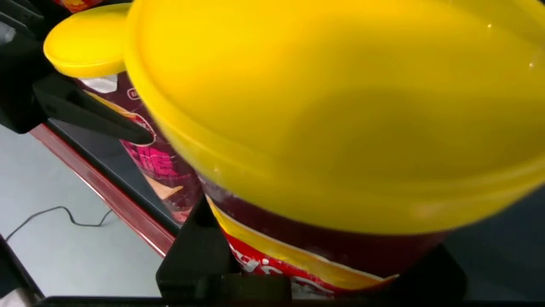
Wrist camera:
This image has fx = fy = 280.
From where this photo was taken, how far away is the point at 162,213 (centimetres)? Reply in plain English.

Measured from the camera, the point at 162,213 is 30.8 centimetres away.

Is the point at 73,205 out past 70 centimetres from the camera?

yes

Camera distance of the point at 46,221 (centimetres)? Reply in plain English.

Seen from the camera, the point at 46,221 lies at a depth of 132.4 centimetres.

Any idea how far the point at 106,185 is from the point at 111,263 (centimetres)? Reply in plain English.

The distance separating the point at 106,185 and the point at 111,263 is roughly 102.8 centimetres.

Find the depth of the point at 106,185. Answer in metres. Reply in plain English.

In this image, the depth of the point at 106,185 is roughly 0.345 metres.

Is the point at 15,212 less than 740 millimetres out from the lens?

no

